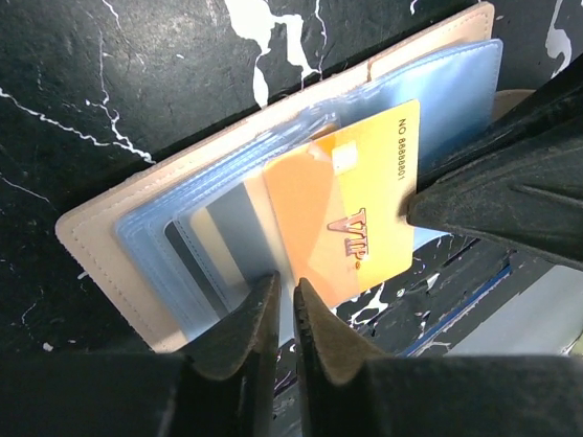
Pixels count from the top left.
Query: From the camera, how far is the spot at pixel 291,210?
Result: About 0.134 meters.
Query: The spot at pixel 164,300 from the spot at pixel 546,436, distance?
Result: About 0.113 meters.
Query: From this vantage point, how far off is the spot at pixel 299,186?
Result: About 0.130 meters.
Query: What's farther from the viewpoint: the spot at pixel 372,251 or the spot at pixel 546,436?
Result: The spot at pixel 372,251.
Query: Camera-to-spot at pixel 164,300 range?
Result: About 0.126 meters.
